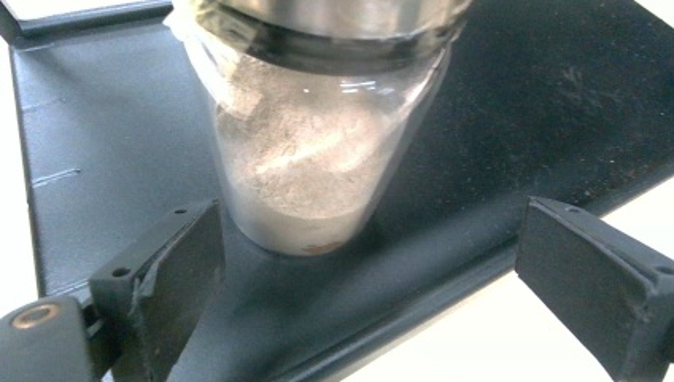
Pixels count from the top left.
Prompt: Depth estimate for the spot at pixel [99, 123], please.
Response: 6 in

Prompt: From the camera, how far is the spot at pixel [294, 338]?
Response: 5 in

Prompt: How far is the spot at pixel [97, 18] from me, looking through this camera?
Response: 7 in

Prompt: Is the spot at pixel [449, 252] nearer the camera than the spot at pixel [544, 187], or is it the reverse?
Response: The spot at pixel [449, 252]

